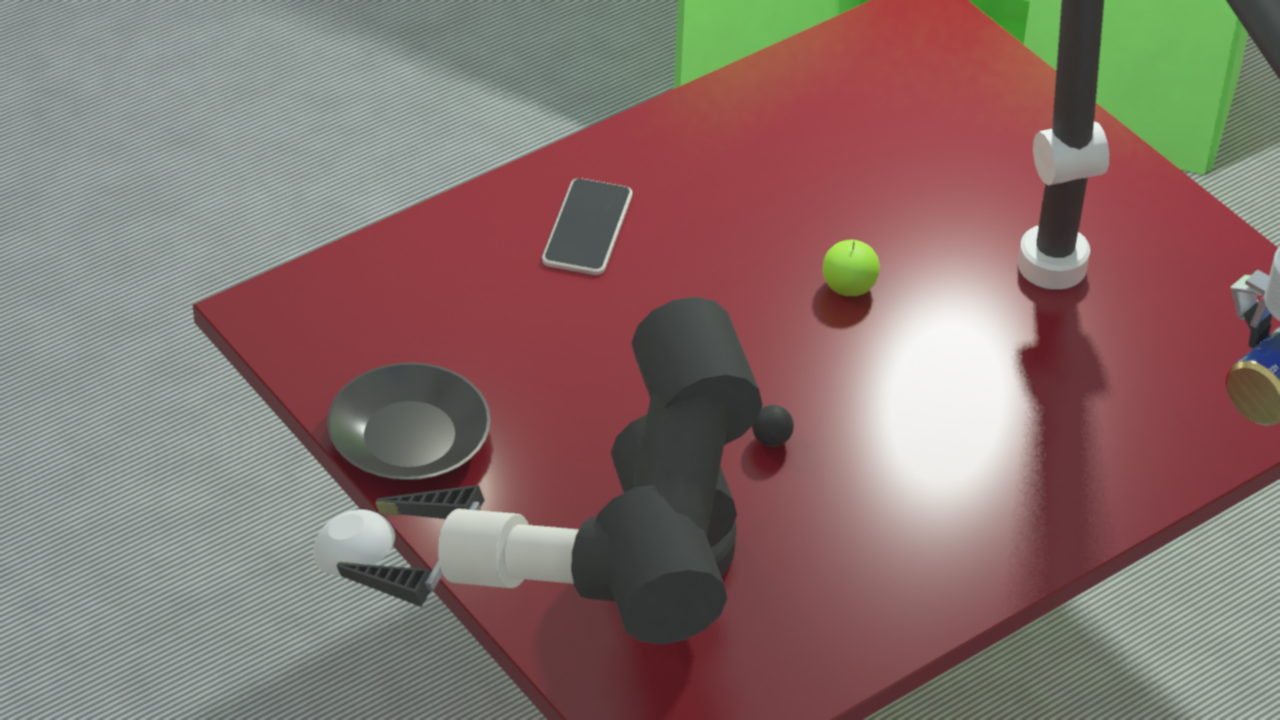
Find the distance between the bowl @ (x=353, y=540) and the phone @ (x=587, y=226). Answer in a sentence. From the bowl @ (x=353, y=540) to the phone @ (x=587, y=226) it is 0.60 m.
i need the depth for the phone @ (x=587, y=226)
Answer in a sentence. From the viewpoint of this photo, the phone @ (x=587, y=226) is 3.42 m away.
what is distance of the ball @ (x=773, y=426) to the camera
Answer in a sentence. The camera sees the ball @ (x=773, y=426) at a depth of 3.18 m.
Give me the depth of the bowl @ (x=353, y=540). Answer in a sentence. Seen from the camera, the bowl @ (x=353, y=540) lies at a depth of 2.96 m.
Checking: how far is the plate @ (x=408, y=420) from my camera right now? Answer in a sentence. The estimated depth of the plate @ (x=408, y=420) from the camera is 3.21 m.
